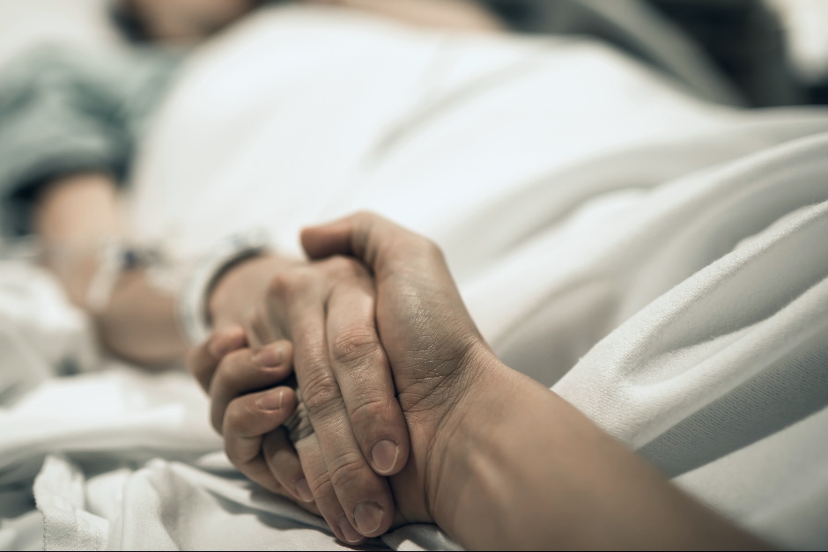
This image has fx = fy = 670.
How far from the camera would you say the hospital wristband seen at 209,279 is? Use centimeters. -> I'd estimate 33 centimetres.
